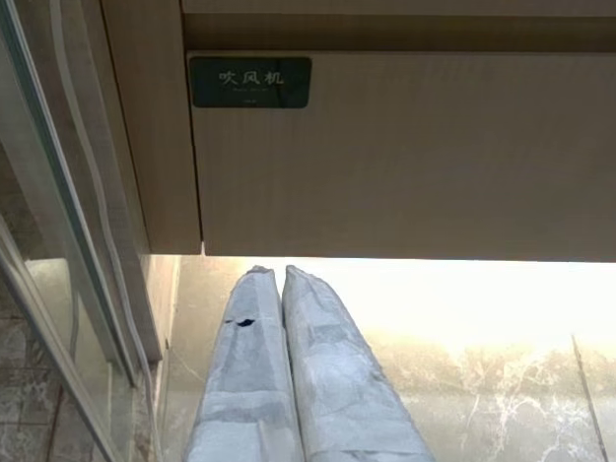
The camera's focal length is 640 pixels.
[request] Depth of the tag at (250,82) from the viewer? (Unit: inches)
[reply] 20.1in, roughly.
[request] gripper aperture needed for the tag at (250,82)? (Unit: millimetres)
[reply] 43mm
